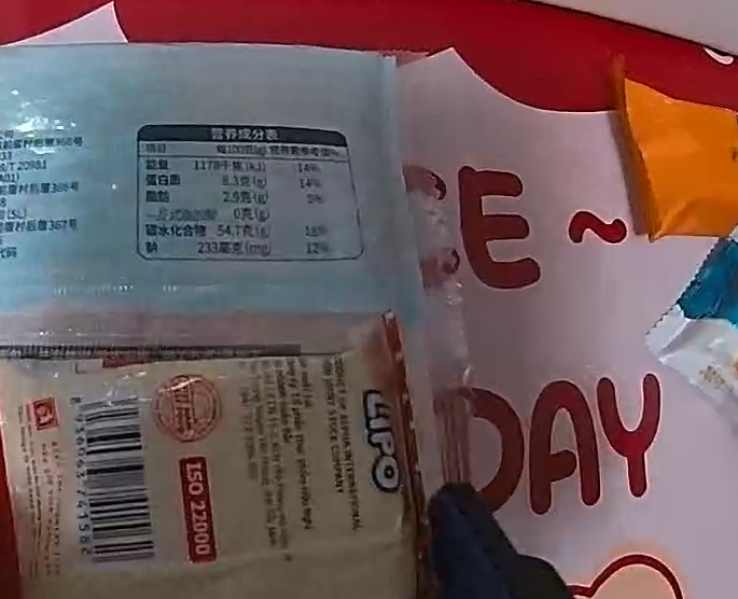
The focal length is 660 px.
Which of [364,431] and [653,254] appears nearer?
[364,431]

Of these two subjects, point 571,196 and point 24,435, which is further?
point 571,196

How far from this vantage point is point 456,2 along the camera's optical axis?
7.31 inches

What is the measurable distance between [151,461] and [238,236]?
0.152ft

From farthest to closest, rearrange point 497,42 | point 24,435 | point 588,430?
1. point 497,42
2. point 588,430
3. point 24,435

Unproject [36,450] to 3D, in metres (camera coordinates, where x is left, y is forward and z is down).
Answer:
(0.052, 0.094, 0.024)

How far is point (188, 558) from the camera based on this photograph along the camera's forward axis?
9.2 cm

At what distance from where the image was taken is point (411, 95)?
172 mm

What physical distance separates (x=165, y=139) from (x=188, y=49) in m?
0.027

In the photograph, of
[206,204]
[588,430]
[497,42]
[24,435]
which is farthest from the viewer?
[497,42]

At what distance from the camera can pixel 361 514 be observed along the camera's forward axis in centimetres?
10.2

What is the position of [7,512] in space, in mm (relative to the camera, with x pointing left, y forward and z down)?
(56, 89, 34)

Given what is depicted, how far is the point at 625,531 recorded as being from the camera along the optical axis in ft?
0.528

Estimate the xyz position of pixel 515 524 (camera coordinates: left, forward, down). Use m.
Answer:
(-0.038, 0.153, 0.053)

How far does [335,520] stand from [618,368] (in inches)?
4.05

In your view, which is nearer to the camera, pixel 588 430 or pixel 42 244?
pixel 42 244

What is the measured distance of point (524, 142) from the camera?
17.9 centimetres

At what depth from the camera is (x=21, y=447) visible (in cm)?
9.4

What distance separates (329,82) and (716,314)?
12.5 centimetres

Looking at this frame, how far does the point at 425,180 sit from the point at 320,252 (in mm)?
52

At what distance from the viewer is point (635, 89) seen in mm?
180

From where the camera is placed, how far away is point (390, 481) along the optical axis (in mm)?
105

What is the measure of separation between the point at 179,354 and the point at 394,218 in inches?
2.16
